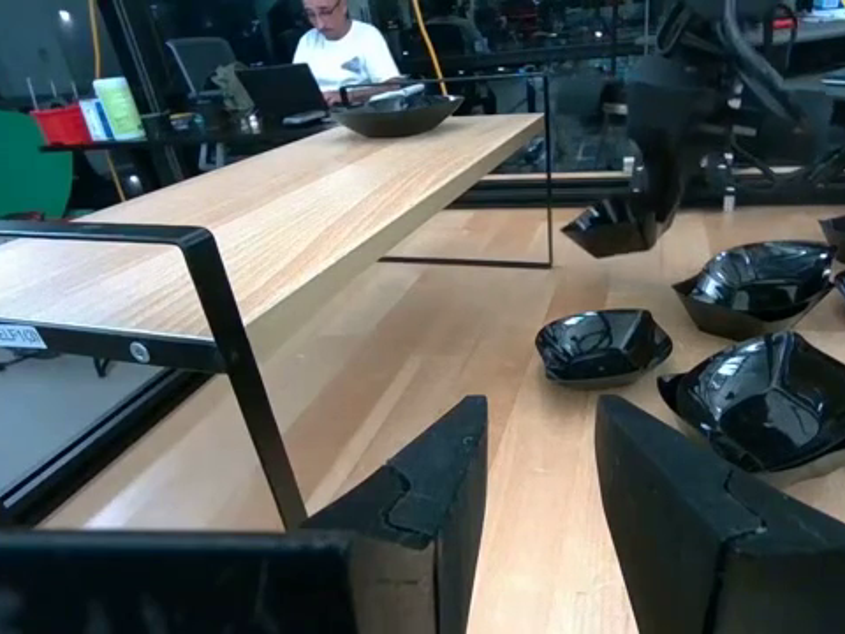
distance, fingertips to the smaller rounded dish at x=602, y=346 = 27.7 cm
